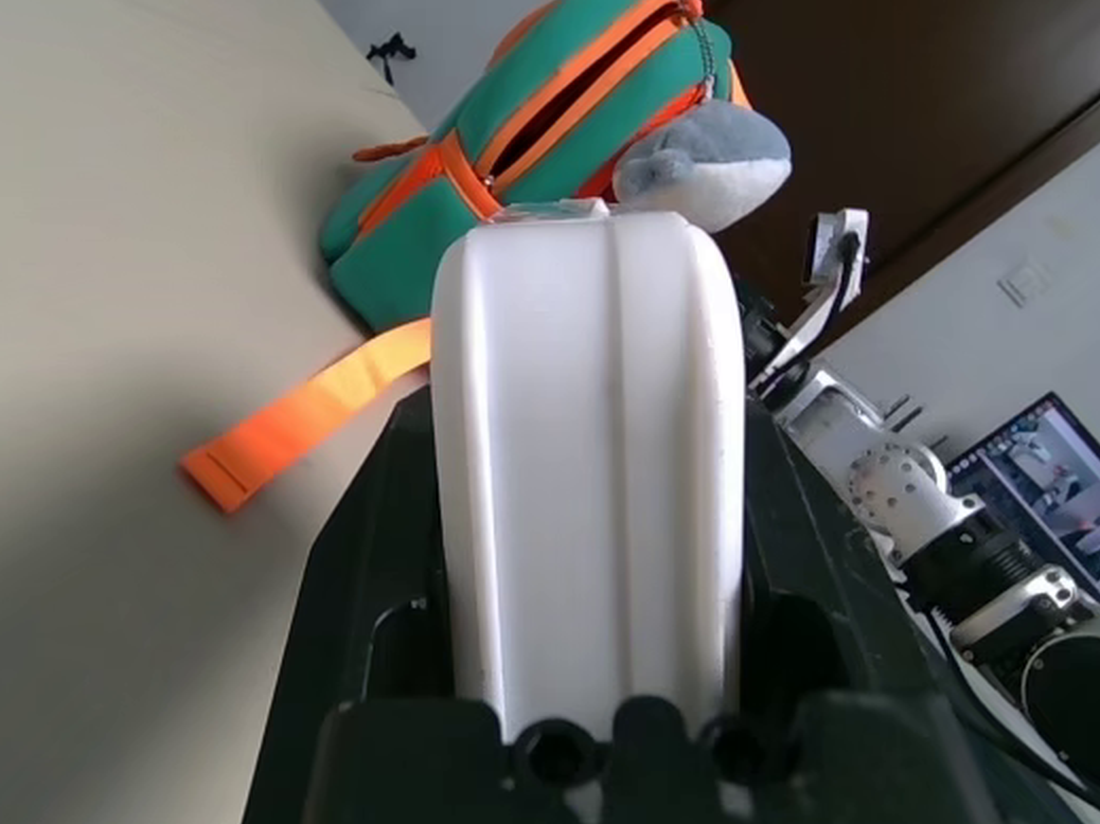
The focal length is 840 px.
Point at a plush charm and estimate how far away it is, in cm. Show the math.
Position in the image: (711, 164)
Opposite edges: (672, 122), (734, 220)
Size in pixels = sqrt((734 - 672)^2 + (220 - 122)^2) = 116 px
Actual size: about 6.0 cm
Distance from the camera = focal length * actual size / size in pixels = 840 * 6.0 / 116 = 43.4 cm
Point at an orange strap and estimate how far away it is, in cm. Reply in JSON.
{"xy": [236, 464], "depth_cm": 31.5}
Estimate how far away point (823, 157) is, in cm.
230.8
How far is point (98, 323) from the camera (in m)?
0.307
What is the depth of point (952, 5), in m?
2.126
